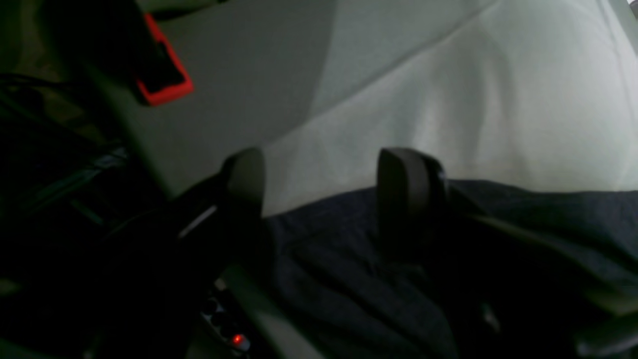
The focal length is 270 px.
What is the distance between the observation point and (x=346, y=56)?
221 mm

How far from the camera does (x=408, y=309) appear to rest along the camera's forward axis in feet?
0.573

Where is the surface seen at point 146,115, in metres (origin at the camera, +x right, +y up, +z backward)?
(-0.111, 0.041, -0.168)

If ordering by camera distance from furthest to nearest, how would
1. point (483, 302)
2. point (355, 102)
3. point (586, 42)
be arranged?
point (586, 42) → point (355, 102) → point (483, 302)

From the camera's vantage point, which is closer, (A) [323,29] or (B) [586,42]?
(A) [323,29]

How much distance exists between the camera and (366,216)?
19.4cm

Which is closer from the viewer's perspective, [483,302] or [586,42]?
[483,302]

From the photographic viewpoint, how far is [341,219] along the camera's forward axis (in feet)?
0.618

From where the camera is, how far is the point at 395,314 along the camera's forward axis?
17.2cm

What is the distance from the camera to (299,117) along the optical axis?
19.8 cm

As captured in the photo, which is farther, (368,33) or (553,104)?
(553,104)

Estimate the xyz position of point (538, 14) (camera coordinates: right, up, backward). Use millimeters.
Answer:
(249, 196, -311)

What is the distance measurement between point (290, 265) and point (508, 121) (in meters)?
0.244

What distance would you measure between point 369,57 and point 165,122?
0.164m

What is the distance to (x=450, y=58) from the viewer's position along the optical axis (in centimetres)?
25.4

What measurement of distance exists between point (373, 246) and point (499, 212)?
12.7 cm

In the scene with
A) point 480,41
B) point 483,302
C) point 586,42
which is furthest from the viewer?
point 586,42

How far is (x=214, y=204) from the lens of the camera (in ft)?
0.248

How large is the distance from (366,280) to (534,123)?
9.50 inches

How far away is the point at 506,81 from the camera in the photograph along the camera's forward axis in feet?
0.886

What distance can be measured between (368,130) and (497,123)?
137 mm

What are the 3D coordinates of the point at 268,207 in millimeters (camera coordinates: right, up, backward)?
(-37, -16, -178)

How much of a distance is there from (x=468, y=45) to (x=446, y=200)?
0.853 ft
